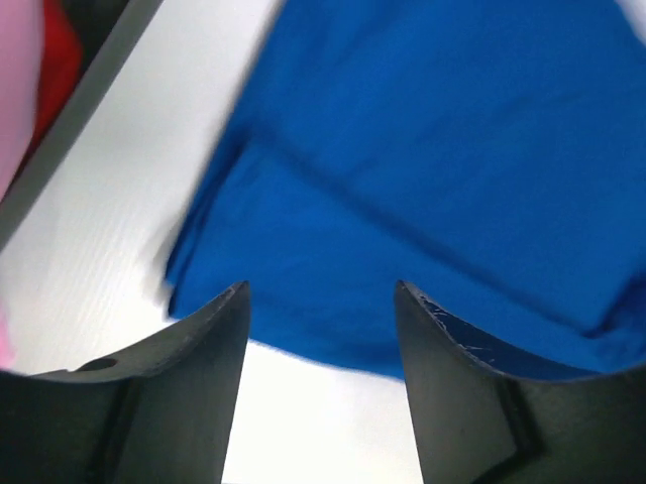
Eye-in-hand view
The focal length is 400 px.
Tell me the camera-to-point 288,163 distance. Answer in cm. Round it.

23 cm

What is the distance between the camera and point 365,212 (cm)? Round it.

26 cm

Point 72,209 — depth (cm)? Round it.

20 cm

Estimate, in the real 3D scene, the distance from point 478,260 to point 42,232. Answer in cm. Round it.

29 cm

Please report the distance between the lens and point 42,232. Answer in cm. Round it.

20 cm

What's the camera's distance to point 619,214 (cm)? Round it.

35 cm

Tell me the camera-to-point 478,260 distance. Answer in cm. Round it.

30 cm

